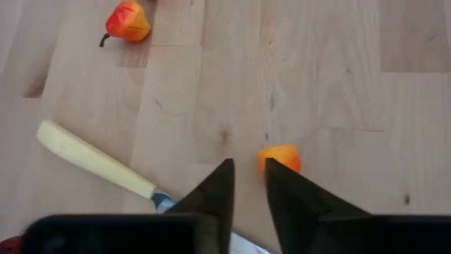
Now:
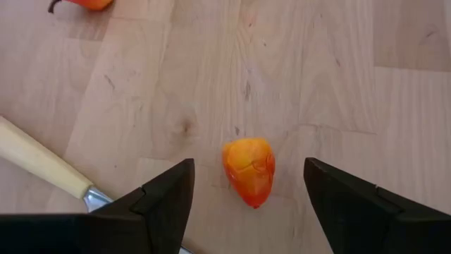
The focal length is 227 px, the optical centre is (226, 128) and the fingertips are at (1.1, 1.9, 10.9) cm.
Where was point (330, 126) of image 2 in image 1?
[343, 128]
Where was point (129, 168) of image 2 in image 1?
[181, 172]
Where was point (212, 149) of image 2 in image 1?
[247, 153]
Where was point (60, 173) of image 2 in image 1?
[130, 179]
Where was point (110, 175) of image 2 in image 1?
[167, 178]
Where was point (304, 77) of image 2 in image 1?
[319, 87]
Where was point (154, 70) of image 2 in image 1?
[193, 89]
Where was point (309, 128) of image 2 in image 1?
[325, 131]
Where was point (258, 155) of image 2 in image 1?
[287, 159]
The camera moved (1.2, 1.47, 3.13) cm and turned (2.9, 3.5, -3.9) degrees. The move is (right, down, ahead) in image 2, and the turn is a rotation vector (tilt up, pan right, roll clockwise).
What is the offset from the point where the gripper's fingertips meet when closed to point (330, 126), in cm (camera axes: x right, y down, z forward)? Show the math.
In image 1: (343, 128)
Lens distortion: small
With the camera's turn undone = (343, 128) rotated by (-2.9, -3.5, 3.9) degrees = (326, 147)
Disparity in y = 147 - 126 = 21 px
Pixels from centre = 147 - 128 = 19 px
Depth = (focal length * move down - pixels from centre * move ahead) / disparity = (227 * 1.47 - 19 * 3.13) / 21 = (333.69 - 59.47) / 21 = 274.22 / 21 = 13.1 cm
Right of the camera = (x - centre x) * depth / focal length = (330 - 226) * 13.1 / 227 = 6.0 cm
Down from the camera = (y - centre y) * depth / focal length = (126 - 128) * 13.1 / 227 = -0.1 cm
From the fingertips = (right, down, depth) - fingertips = (6.0, -0.1, 13.1) - (1.1, 1.9, 10.9) = (4.9, -2.0, 2.2) cm
Between the fingers? no
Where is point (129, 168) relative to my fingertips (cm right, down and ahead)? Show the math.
In image 1: (181, 172)
Lens distortion: small
With the camera's turn undone = (181, 172) rotated by (-2.9, -3.5, 3.9) degrees = (162, 181)
Disparity in x = 162 - 129 = 33 px
Pixels from centre = 162 - 226 = -64 px
Depth = (focal length * move right - pixels from centre * move ahead) / disparity = (227 * 1.2 - (-64) * 3.13) / 33 = (272.4 - (-200.32)) / 33 = 472.72 / 33 = 14.3 cm
Right of the camera = (x - centre x) * depth / focal length = (129 - 226) * 14.3 / 227 = -6.1 cm
Down from the camera = (y - centre y) * depth / focal length = (168 - 128) * 14.3 / 227 = 2.5 cm
From the fingertips = (right, down, depth) - fingertips = (-6.1, 2.5, 14.3) - (1.1, 1.9, 10.9) = (-7.2, 0.6, 3.4) cm
Between the fingers? no
